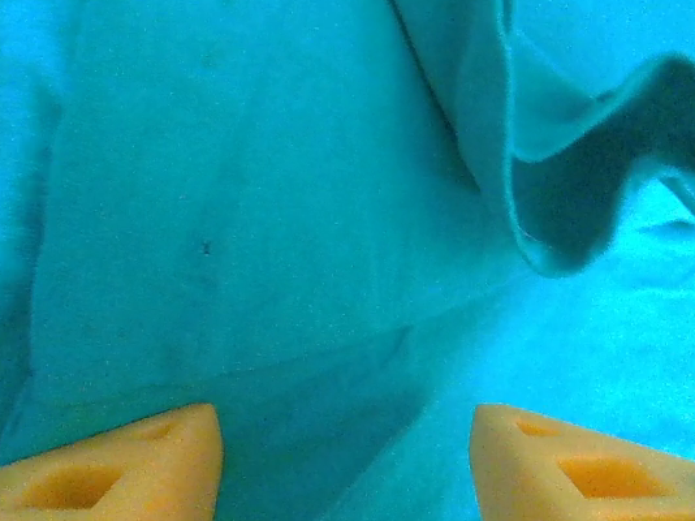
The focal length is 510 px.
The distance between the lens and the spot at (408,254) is 11.0 centimeters.
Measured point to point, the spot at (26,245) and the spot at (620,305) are 14.3 centimeters apart.
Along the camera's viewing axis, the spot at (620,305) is 14.5 centimeters out.
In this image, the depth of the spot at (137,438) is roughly 7.8 centimeters.
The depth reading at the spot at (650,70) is 9.0 centimeters.
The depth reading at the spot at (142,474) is 6.8 centimeters.
